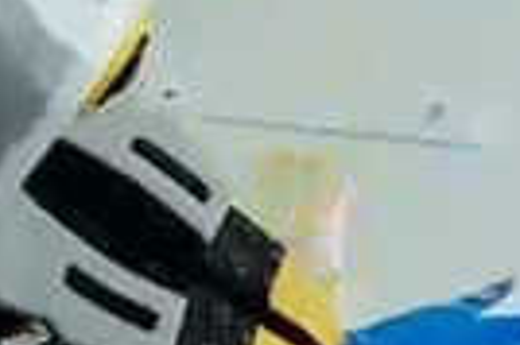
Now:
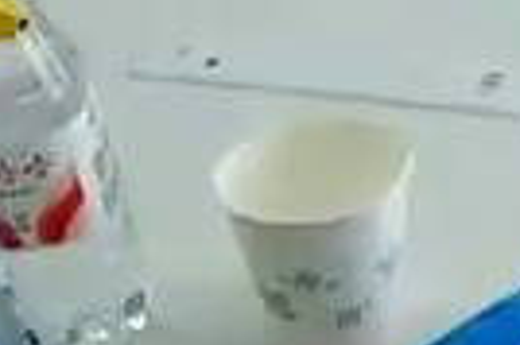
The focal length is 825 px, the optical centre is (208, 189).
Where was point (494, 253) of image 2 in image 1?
[431, 274]
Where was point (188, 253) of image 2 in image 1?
hidden
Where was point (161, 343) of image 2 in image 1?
out of view
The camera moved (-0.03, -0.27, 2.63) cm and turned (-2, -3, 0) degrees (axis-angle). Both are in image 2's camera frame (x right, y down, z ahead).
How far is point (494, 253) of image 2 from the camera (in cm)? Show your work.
In image 1: (431, 274)
Lens distortion: too large to triangulate
Depth ≈ 37.9 cm
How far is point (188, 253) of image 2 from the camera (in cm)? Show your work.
In image 1: hidden, so can't triangulate
Depth ≈ 42.5 cm
